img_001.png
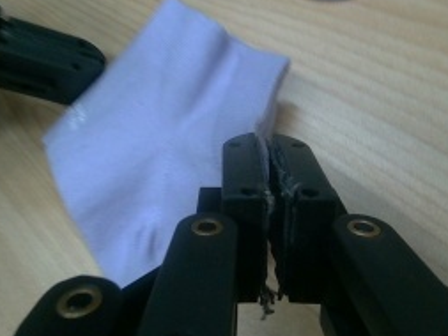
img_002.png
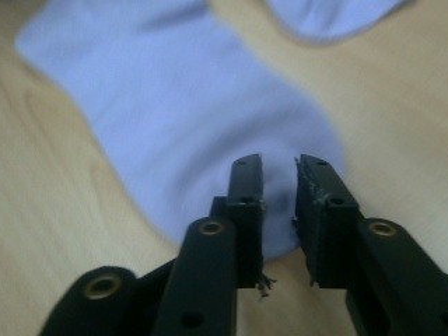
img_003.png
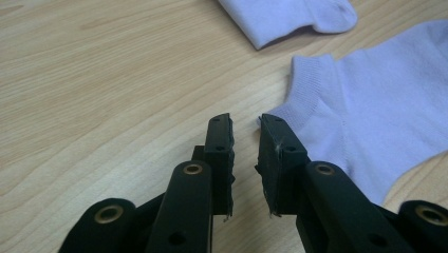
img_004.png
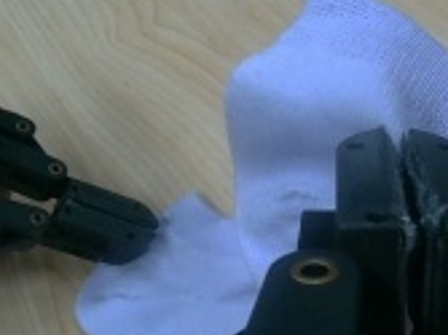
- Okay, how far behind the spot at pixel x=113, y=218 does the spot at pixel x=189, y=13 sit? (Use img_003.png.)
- Approximately 129 mm
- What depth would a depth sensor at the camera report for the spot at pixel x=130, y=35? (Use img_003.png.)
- Approximately 176 mm
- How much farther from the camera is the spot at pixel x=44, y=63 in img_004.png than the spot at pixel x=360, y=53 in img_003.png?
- 217 mm
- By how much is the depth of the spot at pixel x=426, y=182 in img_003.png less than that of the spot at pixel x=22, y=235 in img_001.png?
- 30 mm
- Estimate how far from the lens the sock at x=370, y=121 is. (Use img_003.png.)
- Approximately 137 mm
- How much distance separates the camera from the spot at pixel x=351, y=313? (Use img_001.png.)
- Approximately 69 mm
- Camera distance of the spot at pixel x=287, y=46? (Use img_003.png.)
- Approximately 169 mm
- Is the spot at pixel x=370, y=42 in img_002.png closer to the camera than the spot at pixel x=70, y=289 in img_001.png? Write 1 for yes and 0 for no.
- 0
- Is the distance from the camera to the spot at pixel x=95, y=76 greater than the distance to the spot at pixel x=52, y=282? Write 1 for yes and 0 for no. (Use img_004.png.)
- 1
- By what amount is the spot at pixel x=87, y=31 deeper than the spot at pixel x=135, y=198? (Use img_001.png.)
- Approximately 71 mm
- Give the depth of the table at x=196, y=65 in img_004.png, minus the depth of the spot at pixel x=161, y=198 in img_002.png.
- 214 mm
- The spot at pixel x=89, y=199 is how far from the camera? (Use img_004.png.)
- Approximately 254 mm
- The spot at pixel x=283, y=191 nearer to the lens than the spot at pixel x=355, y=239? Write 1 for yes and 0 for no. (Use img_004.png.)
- 0
